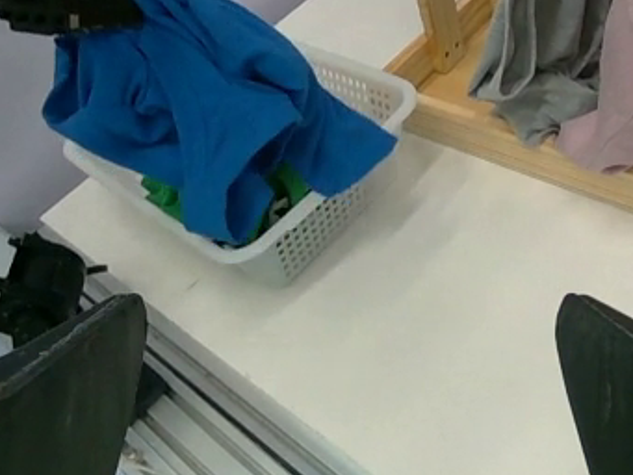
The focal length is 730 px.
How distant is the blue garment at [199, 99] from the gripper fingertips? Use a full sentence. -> The separation between the fingertips and the blue garment measures 0.441 m.
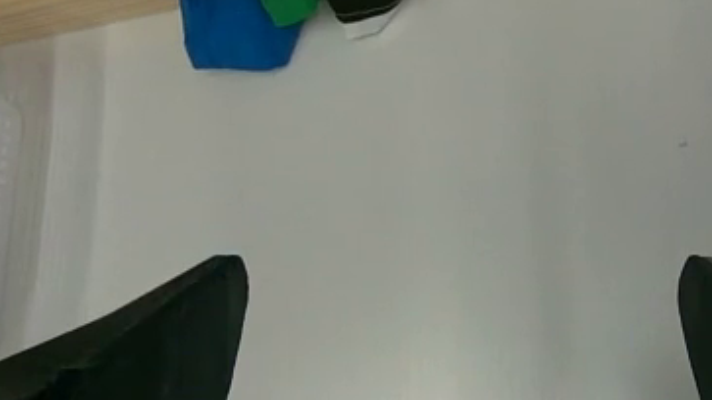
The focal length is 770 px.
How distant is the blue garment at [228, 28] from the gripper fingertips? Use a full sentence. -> The separation between the fingertips and the blue garment at [228, 28] measures 0.395 m.
